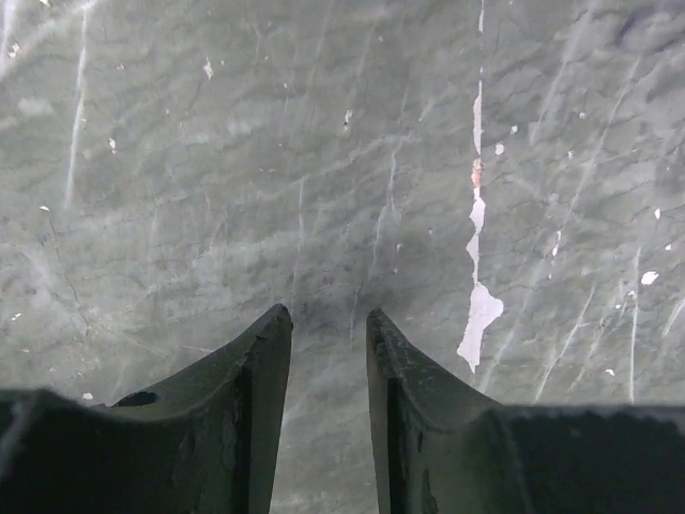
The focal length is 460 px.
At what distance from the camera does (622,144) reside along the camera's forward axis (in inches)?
7.15

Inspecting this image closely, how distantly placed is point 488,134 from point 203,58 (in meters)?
0.102

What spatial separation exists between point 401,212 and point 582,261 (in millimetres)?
84

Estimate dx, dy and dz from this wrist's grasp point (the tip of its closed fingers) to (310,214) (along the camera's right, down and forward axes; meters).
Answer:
(-0.006, -0.033, 0.015)

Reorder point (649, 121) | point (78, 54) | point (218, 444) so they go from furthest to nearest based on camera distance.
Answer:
point (649, 121), point (78, 54), point (218, 444)

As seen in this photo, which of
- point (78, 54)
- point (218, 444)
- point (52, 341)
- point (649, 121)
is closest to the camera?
point (218, 444)

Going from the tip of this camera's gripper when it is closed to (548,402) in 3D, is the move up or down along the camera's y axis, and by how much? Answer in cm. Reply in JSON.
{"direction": "down", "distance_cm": 4.8}

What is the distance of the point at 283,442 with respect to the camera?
18.6 cm

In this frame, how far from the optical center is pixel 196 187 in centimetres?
15.4

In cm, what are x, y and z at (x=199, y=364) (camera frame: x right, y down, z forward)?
(-2.9, 2.2, 9.5)

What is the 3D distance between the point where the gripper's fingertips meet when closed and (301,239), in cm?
3.1

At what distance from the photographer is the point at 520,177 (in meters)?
0.177

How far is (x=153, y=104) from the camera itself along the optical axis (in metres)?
0.145

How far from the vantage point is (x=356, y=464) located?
19.6cm

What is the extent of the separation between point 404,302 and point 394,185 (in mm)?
46

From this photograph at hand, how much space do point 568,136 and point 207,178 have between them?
0.135 metres

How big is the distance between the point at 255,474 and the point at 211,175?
0.318 ft

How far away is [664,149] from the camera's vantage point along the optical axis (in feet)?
0.611

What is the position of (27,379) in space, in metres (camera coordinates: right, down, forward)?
(-0.109, 0.042, 0.159)

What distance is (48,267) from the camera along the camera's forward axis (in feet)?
0.496

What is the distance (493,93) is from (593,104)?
0.042 m

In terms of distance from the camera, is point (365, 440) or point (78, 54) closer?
point (78, 54)

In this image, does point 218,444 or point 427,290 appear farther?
point 427,290

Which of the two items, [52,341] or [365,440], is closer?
[52,341]

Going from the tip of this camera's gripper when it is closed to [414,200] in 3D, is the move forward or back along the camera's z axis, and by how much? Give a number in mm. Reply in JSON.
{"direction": "forward", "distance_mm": 21}

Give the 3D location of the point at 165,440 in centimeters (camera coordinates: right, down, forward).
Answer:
(-1.9, 1.9, 4.8)

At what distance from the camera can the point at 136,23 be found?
5.44 inches
